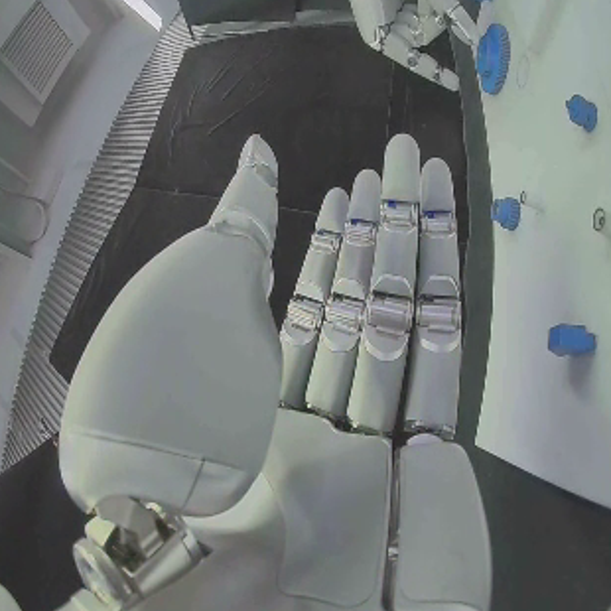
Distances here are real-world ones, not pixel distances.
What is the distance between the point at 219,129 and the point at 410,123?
2.453 ft

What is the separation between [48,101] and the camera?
1.29 m

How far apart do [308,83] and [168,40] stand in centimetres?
136.2

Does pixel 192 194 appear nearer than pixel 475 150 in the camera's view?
No

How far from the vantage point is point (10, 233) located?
1154 millimetres

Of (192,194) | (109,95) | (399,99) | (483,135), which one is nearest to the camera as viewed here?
(483,135)

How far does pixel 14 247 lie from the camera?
1131 millimetres

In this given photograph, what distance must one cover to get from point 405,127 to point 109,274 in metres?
1.22

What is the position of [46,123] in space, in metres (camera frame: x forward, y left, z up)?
(1.287, 2.060, 1.129)

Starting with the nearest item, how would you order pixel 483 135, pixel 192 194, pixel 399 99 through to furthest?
pixel 483 135 → pixel 399 99 → pixel 192 194

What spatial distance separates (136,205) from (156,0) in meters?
1.89

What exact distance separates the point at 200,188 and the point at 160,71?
40.17 inches

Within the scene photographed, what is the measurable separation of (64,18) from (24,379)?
7.626 feet

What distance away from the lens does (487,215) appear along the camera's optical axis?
0.699 ft

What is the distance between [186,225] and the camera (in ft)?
3.04

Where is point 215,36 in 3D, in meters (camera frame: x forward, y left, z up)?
(1.125, 0.451, 1.185)

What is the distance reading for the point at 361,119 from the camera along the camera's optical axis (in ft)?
2.60

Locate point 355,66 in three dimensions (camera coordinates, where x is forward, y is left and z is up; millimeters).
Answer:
(827, -214, 680)

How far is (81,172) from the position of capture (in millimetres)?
1299

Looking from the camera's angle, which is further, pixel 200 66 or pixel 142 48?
pixel 142 48

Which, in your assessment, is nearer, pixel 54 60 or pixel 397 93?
pixel 397 93

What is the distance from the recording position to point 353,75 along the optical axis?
32.44 inches

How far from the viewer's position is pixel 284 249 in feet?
2.67
